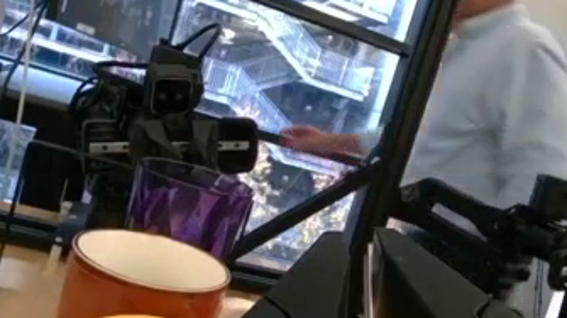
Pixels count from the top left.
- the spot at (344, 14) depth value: 2849 millimetres
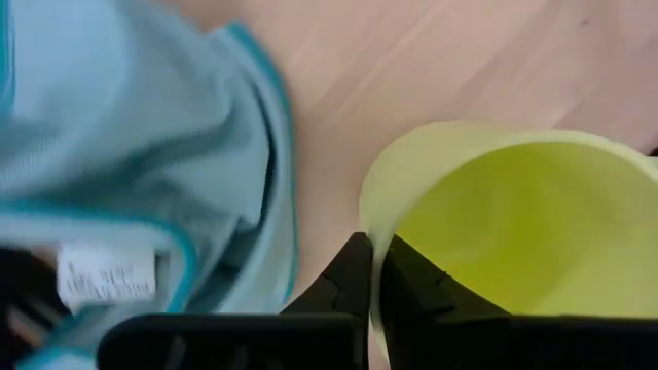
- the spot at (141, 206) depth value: 123 millimetres
